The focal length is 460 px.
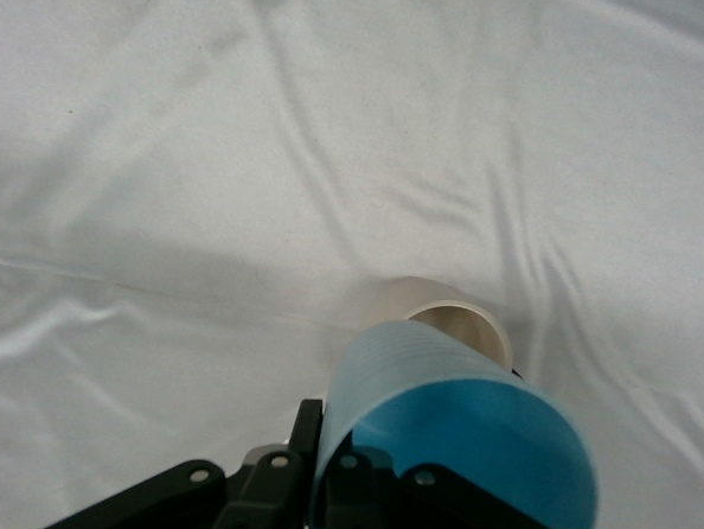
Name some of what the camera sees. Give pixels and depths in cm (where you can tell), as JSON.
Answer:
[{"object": "blue cup", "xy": [458, 432], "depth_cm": 19.2}, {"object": "mug", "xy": [446, 312]}, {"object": "cloth", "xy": [210, 154], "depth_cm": 34.3}]

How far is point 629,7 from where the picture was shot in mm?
353

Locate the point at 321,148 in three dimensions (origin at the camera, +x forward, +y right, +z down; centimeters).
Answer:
(35.1, -2.3, -8.8)

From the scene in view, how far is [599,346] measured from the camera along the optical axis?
40.5 centimetres

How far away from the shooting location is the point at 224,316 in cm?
36.7

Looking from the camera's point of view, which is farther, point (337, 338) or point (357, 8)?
point (337, 338)

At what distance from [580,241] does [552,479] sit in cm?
28.2

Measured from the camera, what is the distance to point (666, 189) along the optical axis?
384 mm

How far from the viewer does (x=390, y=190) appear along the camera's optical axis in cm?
36.2

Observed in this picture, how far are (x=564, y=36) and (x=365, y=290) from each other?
0.825ft

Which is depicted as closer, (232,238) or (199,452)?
(232,238)

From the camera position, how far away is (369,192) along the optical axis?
36.1 centimetres

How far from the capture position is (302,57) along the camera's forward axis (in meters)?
0.337

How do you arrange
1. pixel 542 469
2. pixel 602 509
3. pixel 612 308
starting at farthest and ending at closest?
1. pixel 602 509
2. pixel 612 308
3. pixel 542 469

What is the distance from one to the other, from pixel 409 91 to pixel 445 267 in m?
0.141

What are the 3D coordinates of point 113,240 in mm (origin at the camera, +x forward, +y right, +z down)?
(347, -181, -18)

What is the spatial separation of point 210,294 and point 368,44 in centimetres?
22.5

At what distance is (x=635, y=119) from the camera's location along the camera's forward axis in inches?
14.59
